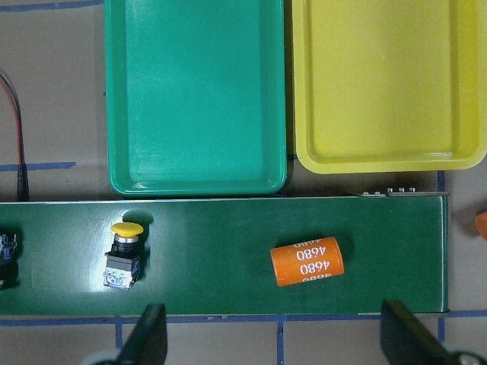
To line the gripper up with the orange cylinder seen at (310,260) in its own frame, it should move 0.066 m right and 0.067 m down.
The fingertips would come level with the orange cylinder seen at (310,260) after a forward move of 0.265 m.
